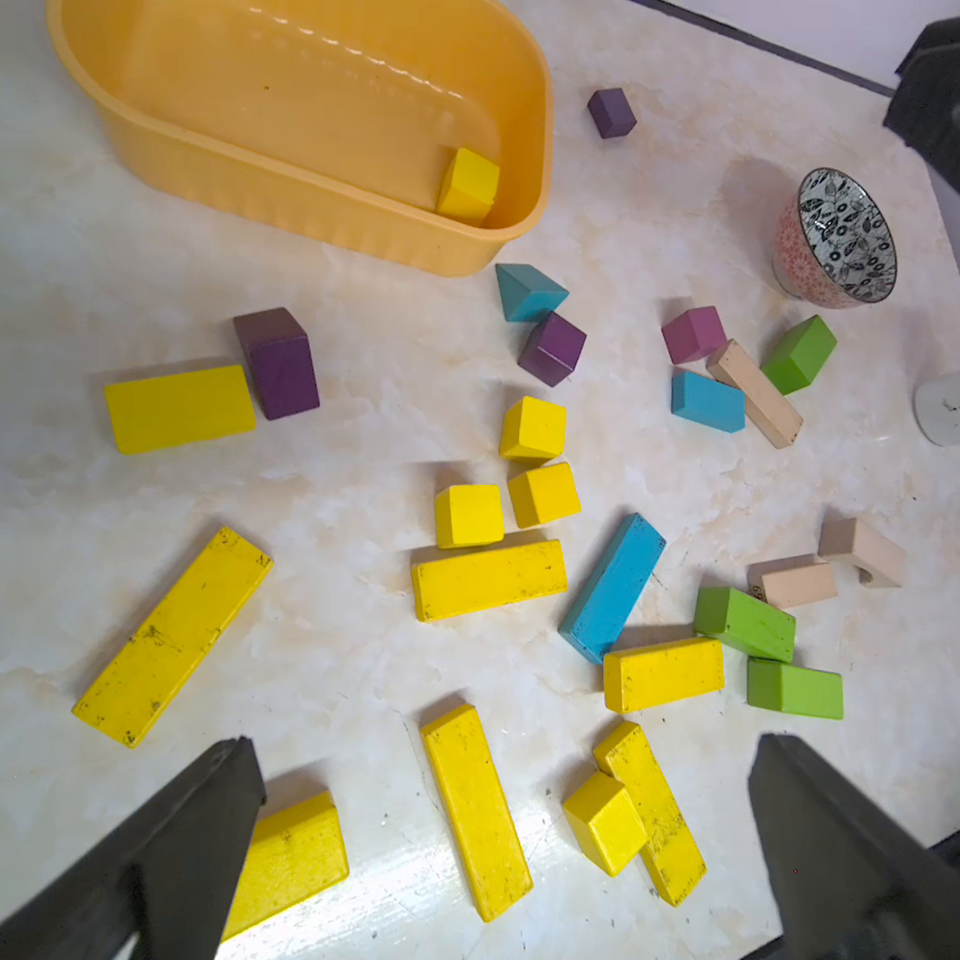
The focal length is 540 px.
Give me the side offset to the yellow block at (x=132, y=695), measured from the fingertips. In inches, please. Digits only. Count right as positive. -6.3
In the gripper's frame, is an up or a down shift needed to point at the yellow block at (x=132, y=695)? down
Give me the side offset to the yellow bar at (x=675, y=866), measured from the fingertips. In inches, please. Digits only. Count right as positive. 4.0
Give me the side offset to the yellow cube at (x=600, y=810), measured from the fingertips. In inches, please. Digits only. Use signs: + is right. 2.1
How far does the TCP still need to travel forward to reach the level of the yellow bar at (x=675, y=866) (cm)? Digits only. 12.0
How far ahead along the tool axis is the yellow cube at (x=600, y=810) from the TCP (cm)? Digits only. 11.8
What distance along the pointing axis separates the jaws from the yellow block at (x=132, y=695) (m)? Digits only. 0.103
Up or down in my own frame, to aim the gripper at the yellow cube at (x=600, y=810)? down
